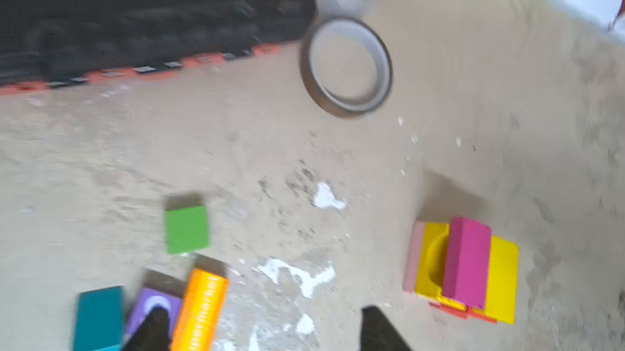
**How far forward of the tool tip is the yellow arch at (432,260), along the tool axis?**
16.8 cm.

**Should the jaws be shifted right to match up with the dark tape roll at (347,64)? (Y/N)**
Y.

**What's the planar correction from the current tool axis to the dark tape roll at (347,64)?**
8.5 cm to the right and 2.9 cm down.

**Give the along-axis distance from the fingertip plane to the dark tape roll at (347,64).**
28.7 cm.

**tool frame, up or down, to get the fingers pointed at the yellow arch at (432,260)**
Down.

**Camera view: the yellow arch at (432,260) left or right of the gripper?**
Right.

